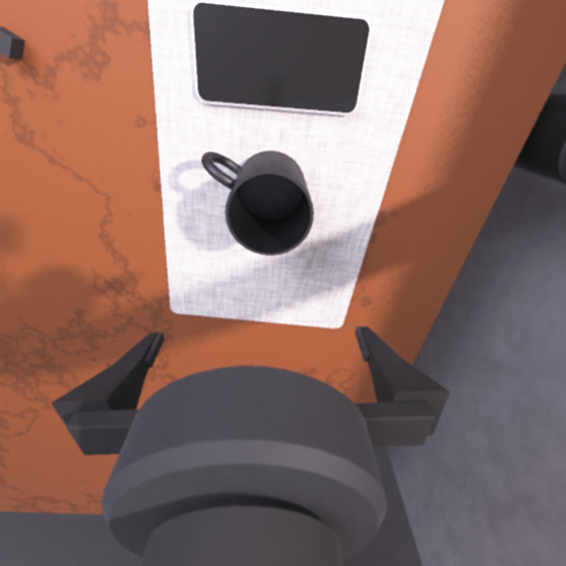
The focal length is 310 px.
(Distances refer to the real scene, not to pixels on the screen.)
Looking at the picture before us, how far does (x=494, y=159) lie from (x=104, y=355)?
23.86 inches

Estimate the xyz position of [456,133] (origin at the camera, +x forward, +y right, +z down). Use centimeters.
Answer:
(33.4, 18.7, -16.1)

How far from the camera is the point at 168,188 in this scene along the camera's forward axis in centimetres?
35.7

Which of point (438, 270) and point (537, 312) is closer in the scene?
point (438, 270)

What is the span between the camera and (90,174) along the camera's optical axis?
0.349 meters

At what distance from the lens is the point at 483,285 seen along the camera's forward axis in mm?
701

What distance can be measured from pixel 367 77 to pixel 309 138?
0.077 m

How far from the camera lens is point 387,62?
29.7cm

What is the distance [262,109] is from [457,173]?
0.231 m

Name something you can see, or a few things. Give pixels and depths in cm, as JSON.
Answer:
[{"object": "mug", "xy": [265, 200], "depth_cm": 36.3}, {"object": "block", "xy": [11, 44], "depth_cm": 27.3}, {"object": "phone", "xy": [278, 57], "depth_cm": 28.6}]

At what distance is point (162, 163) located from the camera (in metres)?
0.342

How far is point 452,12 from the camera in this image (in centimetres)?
27.9

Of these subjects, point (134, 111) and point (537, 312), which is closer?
point (134, 111)

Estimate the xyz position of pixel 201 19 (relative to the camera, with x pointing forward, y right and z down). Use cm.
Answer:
(27.1, -7.1, -23.1)

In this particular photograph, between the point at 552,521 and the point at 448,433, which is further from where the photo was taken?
the point at 448,433

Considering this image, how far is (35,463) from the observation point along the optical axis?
0.670 m

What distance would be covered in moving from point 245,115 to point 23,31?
208 mm

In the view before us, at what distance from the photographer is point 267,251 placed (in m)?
0.302
